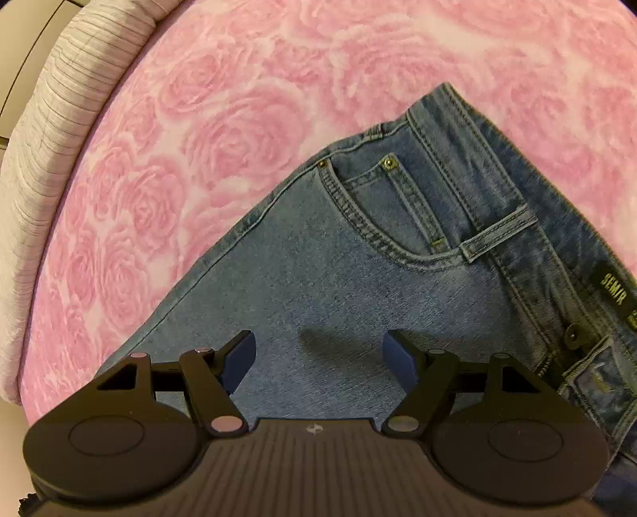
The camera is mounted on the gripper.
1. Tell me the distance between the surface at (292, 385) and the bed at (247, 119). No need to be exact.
~9 in
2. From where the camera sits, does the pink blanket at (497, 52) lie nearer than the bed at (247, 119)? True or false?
True
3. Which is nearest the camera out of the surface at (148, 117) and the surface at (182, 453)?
The surface at (182, 453)
